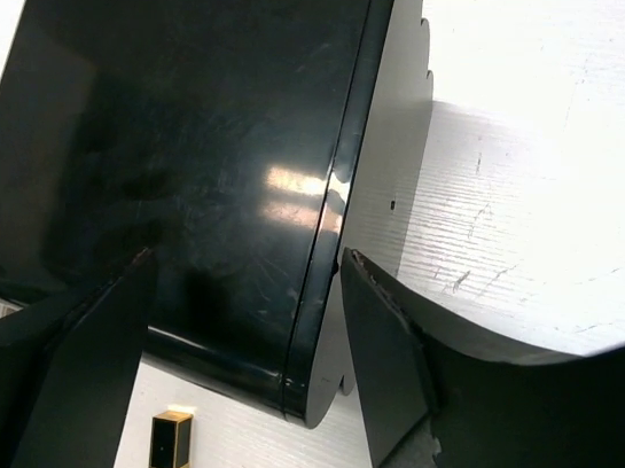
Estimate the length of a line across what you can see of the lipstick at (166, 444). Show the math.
Physical size ≈ 3.1 cm
Edges: (150, 443), (191, 446)
Size in the image = √((191 - 150)² + (446 - 443)²) = 41 px
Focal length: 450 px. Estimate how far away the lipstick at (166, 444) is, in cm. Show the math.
Depth = focal length · physical size / size in the image = 450 · 3.1 / 41 = 34.0 cm
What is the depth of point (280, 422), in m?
0.325
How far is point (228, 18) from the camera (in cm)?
17.8
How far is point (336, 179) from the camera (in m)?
0.149
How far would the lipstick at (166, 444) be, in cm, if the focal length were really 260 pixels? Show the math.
Depth = focal length · physical size / size in the image = 260 · 3.1 / 41 = 19.7 cm
